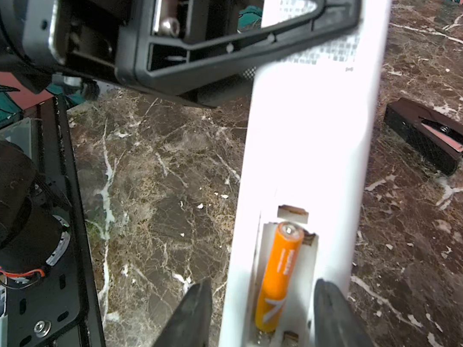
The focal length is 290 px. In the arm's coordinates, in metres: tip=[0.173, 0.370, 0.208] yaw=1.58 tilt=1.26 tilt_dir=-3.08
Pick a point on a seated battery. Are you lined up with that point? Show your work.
Seated battery: pixel (277, 276)
Going straight down, the gripper lands at: (266, 319)
Offset right in the image ≈ 0.006 m
Offset up in the image ≈ 0.010 m
Image right, in the arm's axes = (cos(yaw), sin(yaw)) = (cos(1.58), sin(1.58)) = (-0.009, 1.000)
Image up, in the arm's axes = (-sin(yaw), cos(yaw)) = (-1.000, -0.009)
Move = offset right × image right + offset up × image up = 0.006 × (-0.009, 1.000) + 0.010 × (-1.000, -0.009) = (-0.010, 0.006) m
Goal = tip + move = (0.173, 0.370) + (-0.010, 0.006) = (0.163, 0.376) m
Distance to move = √((-0.010)² + 0.006²) = 0.012 m
Lined up (within 0.02 m)? 0.012 < 0.02, so yes
